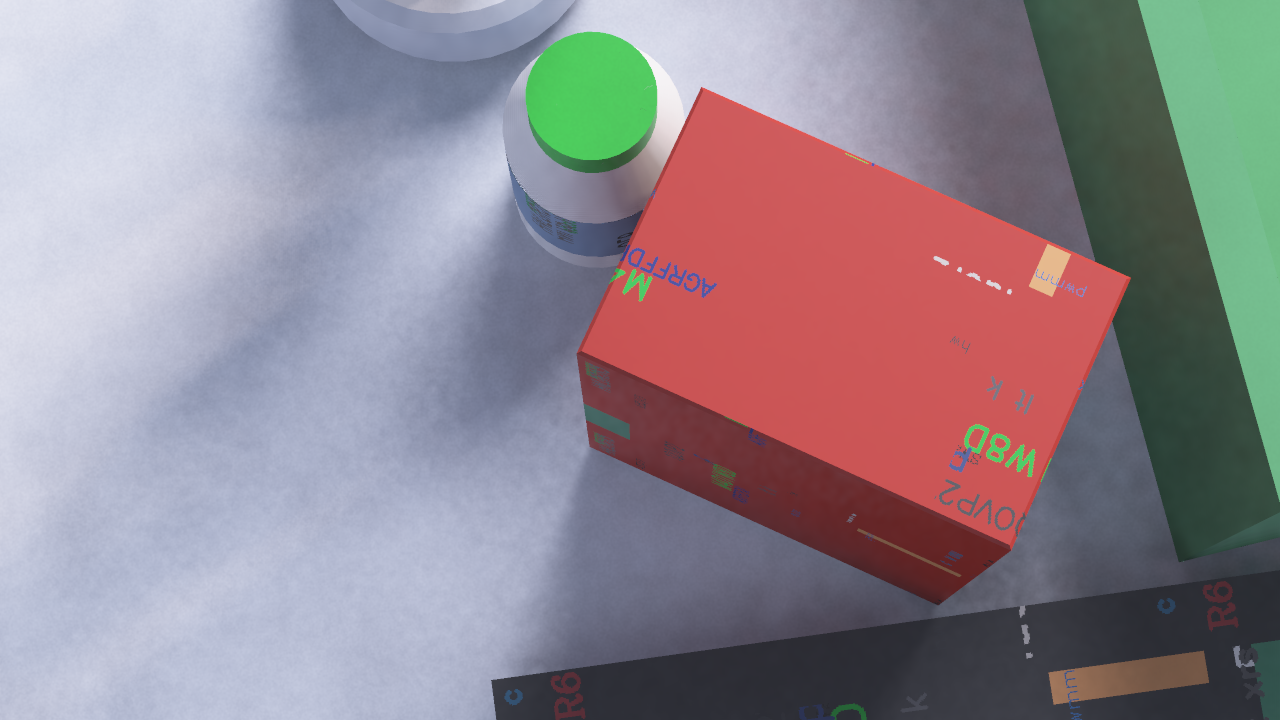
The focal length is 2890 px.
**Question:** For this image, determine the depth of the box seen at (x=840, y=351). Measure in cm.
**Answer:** 59.0 cm

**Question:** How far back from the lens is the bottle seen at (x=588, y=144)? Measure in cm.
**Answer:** 65.3 cm

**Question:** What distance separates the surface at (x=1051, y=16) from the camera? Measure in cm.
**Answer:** 72.5 cm

